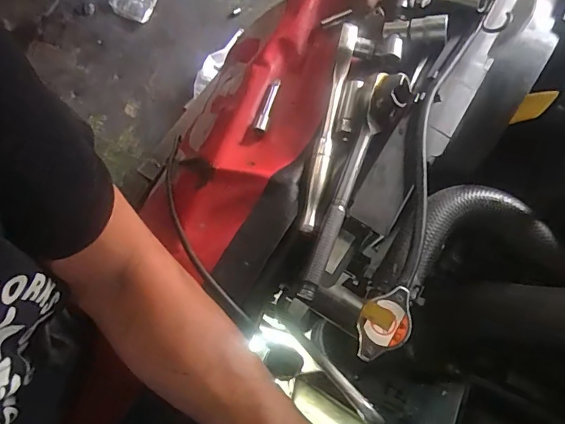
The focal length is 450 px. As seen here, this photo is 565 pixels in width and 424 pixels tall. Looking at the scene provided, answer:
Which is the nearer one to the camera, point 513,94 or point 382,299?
point 382,299

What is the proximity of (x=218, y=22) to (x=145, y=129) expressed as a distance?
1.626ft

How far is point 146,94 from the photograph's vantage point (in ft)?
5.35

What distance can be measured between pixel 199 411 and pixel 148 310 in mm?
90

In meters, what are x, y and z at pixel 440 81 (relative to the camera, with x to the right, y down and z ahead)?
(0.161, -0.133, 0.457)

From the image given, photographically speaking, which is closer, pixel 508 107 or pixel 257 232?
pixel 257 232

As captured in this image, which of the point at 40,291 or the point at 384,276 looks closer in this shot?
the point at 40,291

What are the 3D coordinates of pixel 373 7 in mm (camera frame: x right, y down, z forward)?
(102, -228, 501)

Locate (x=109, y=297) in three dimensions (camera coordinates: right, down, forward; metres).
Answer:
(-0.135, 0.067, 0.349)

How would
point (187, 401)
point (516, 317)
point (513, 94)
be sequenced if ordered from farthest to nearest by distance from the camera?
point (513, 94) > point (516, 317) > point (187, 401)

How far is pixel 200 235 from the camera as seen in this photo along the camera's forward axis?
46.8cm

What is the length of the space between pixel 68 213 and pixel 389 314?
0.835 feet

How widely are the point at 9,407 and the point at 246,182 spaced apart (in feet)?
0.94

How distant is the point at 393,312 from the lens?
37.1 cm

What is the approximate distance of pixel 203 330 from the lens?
360 mm

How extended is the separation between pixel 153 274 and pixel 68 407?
0.707 feet

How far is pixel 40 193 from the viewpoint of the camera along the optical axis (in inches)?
11.13

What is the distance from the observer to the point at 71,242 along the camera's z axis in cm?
29.9

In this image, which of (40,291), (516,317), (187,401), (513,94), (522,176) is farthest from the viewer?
(522,176)

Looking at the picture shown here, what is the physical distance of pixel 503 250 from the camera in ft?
1.56

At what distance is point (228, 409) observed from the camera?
0.34 metres

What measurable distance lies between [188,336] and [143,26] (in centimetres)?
163.7

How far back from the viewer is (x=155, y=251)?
14.29 inches
